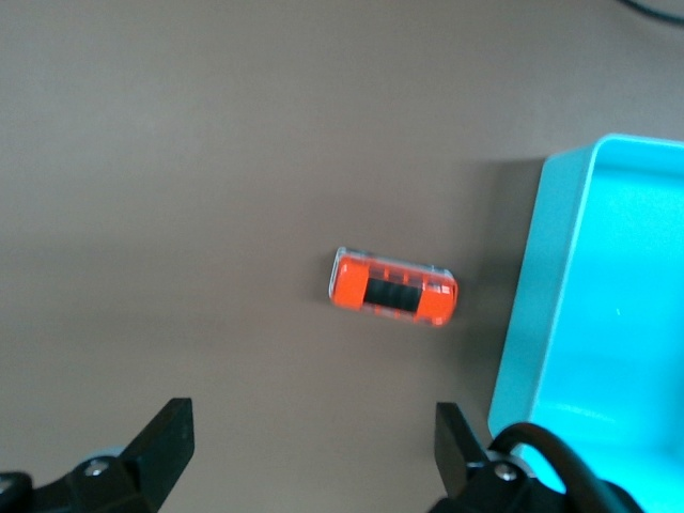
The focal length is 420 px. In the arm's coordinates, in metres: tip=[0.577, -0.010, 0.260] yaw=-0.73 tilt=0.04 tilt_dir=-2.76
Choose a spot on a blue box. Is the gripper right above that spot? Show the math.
Blue box: at (592, 369)
Spot straight below the gripper: (335, 286)
Gap right in the picture ≈ 0.276 m
Gap up in the picture ≈ -0.107 m
Picture right, in the arm's axes = (cos(yaw), sin(yaw)) = (cos(-0.73), sin(-0.73)) = (0.745, -0.667)
Picture up, in the arm's axes = (-sin(yaw), cos(yaw)) = (0.667, 0.745)
Move = gap right × picture right + gap up × picture up = 0.276 × (0.745, -0.667) + (-0.107) × (0.667, 0.745) = (0.134, -0.264) m
Goal = tip + move = (0.577, -0.010) + (0.134, -0.264) = (0.711, -0.274) m
Distance to move = √(0.134² + (-0.264)²) = 0.296 m
Lined up (within 0.02 m)? 0.296 ≥ 0.02, so no
